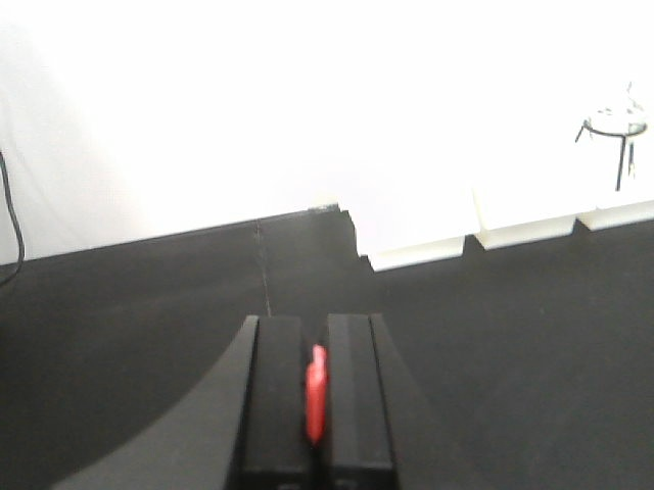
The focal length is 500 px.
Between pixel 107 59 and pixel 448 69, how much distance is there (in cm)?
50.5

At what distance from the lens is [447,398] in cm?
52.1

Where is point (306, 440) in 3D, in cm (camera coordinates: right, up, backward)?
(-0.2, -3.6, -8.3)

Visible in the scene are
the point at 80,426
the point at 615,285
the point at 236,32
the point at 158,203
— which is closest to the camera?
the point at 80,426

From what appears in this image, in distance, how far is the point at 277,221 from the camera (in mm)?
857

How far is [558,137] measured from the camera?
0.75 m

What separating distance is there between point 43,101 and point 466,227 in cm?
61.2

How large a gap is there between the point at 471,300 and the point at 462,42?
0.40 m

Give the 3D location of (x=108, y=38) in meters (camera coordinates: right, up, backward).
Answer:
(-0.283, 0.251, -0.692)

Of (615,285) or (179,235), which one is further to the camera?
(179,235)

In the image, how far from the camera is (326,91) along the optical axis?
0.78 metres

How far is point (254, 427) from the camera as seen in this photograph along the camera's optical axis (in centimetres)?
8.4

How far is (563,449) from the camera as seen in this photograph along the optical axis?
461mm

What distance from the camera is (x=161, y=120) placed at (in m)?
0.76

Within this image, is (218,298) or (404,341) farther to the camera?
(218,298)

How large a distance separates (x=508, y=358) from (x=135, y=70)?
0.61 meters

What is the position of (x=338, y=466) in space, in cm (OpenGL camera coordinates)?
(0.3, -3.6, -7.5)

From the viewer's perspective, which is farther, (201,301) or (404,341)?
(201,301)

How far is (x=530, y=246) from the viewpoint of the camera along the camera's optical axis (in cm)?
71.7

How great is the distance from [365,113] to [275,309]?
0.35 m

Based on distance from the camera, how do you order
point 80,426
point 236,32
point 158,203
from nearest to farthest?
point 80,426, point 236,32, point 158,203

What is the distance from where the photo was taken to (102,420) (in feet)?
1.80

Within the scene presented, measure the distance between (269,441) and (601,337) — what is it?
590mm
